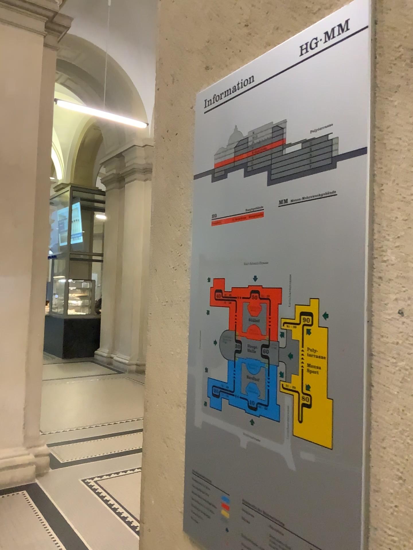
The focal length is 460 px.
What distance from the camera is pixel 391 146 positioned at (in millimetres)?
599

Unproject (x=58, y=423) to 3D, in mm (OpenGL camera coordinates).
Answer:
(-1537, -1608, -4781)

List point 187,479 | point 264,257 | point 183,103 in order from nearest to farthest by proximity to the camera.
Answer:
1. point 264,257
2. point 187,479
3. point 183,103

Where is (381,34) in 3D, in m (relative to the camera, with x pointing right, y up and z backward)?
(0.24, 0.32, -0.62)

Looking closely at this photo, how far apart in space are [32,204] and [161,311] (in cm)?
333

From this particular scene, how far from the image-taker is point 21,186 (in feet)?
13.0

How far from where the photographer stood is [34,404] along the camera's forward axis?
4.09 metres

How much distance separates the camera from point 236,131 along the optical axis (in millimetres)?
851

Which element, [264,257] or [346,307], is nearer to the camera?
[346,307]

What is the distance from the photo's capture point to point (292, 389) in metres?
0.70

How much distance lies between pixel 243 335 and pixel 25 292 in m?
3.55

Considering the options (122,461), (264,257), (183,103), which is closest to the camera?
(264,257)

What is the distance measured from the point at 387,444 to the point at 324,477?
0.37ft

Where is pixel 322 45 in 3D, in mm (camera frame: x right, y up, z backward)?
(176, 336, -689)

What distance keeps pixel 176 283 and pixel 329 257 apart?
1.42ft

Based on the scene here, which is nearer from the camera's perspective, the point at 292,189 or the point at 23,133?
the point at 292,189

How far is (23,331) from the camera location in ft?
13.0

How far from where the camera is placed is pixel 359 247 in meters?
0.62

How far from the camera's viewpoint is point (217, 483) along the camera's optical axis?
842 millimetres

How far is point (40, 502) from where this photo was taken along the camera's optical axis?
137 inches

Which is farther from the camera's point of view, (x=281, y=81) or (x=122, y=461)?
(x=122, y=461)

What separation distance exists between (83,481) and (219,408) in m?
3.55

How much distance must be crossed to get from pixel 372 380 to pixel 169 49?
0.88 meters
